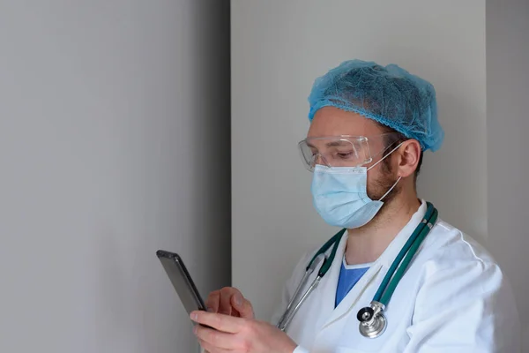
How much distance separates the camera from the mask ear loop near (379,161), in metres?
Roughly 1.478 m from the viewpoint.
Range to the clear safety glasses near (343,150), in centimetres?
Roughly 147.2 cm from the viewpoint.
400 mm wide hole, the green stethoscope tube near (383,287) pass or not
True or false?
True.
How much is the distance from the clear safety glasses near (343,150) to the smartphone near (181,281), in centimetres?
Approximately 40.9 cm.
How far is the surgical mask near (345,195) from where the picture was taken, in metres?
I'd estimate 1.463 m.
